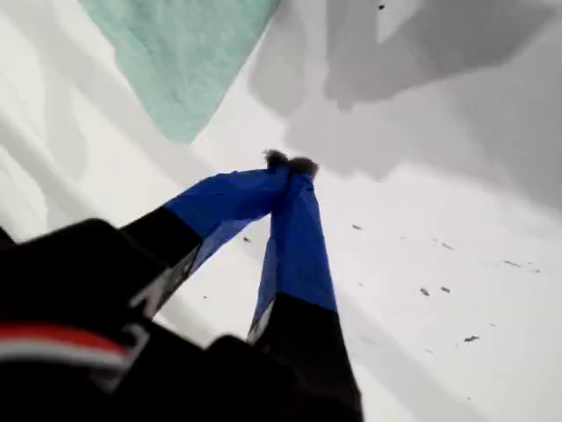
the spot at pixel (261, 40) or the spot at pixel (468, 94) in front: spot at pixel (468, 94)
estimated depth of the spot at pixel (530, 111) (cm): 12.0
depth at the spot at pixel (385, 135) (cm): 15.1
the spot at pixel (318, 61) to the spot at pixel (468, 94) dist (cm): 5.2
